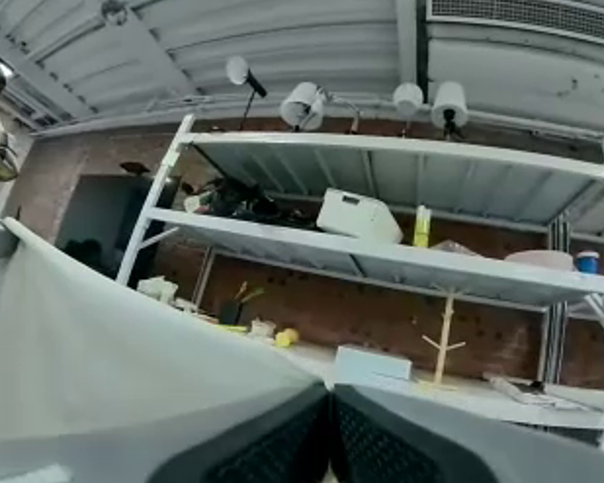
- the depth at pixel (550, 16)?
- The estimated depth of pixel (550, 16) from the camera is 0.855 m.
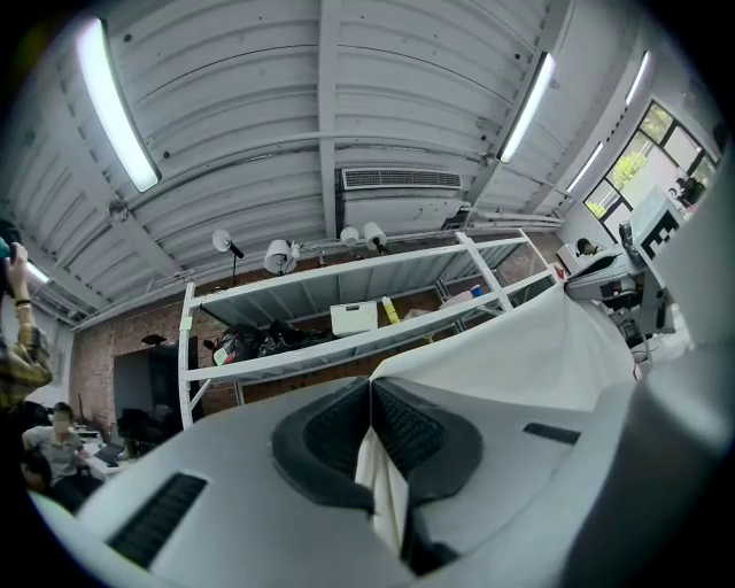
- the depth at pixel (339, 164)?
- The estimated depth of pixel (339, 164) from the camera is 1.325 m.
